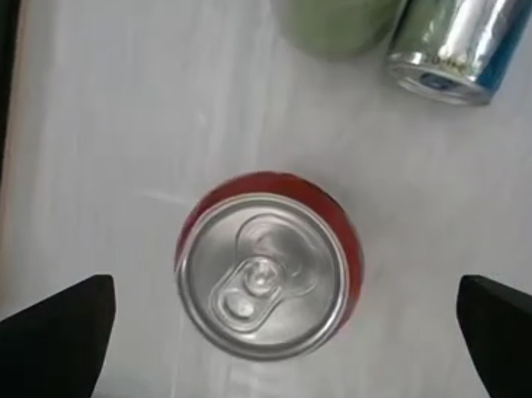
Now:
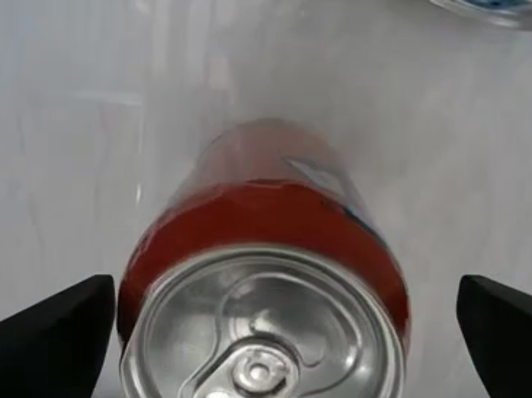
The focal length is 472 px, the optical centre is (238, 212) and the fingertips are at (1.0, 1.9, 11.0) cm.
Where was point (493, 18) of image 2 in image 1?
[445, 98]
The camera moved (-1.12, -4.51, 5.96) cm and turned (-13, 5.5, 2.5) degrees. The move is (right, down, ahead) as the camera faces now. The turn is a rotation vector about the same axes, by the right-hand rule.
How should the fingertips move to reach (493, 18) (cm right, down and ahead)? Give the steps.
Same point in image 1: (445, 98)
Lens distortion: small
With the camera's turn undone = (445, 98) rotated by (13, -5.5, -2.5) degrees = (400, -26)
Shift in x = 400 - 493 = -93 px
Pixels from centre = 400 - 238 = 162 px
Depth = (focal length × move right - pixels from centre × move ahead) / shift = (472 × (-1.12) - 162 × 5.96) / (-93) = (-528.64 - 965.52) / (-93) = -1494.16 / (-93) = 16.1 cm
Right of the camera = (x - centre x) × depth / focal length = (493 - 238) × 16.1 / 472 = 8.7 cm
Down from the camera = (y - centre y) × depth / focal length = (18 - 212) × 16.1 / 472 = -6.6 cm
Offset = (right, down, depth) - fingertips = (8.7, -6.6, 16.1) - (1.0, 1.9, 11.0) = (7.7, -8.5, 5.1) cm
Between the fingers? no
